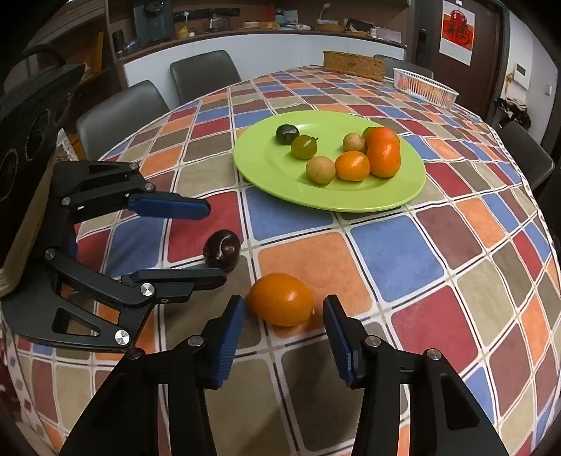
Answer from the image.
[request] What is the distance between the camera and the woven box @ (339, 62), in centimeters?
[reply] 63.0 centimeters
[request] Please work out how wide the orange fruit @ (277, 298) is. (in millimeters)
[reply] 36 millimeters
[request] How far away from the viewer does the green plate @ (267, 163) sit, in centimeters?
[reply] 21.5 centimeters
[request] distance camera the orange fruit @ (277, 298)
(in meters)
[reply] 0.112 meters
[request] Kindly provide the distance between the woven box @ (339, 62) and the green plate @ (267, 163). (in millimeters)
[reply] 803 millimeters
